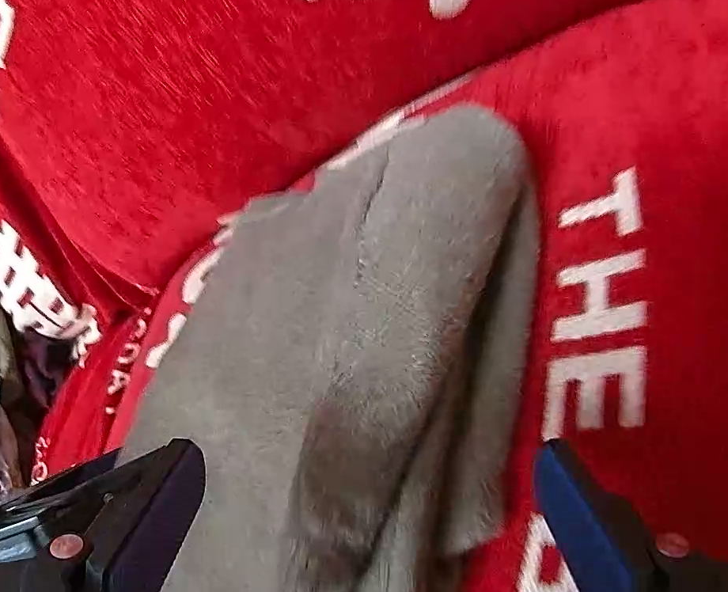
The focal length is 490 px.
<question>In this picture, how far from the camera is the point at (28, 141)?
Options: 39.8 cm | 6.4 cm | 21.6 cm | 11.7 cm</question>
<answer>39.8 cm</answer>
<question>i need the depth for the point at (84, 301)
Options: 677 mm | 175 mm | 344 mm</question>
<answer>677 mm</answer>
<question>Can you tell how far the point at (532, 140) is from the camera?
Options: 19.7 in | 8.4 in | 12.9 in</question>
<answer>8.4 in</answer>
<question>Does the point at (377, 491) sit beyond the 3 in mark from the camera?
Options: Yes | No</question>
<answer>Yes</answer>
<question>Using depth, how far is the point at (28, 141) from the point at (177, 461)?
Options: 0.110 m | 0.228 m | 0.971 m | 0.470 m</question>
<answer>0.470 m</answer>
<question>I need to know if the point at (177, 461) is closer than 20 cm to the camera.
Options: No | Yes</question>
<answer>Yes</answer>
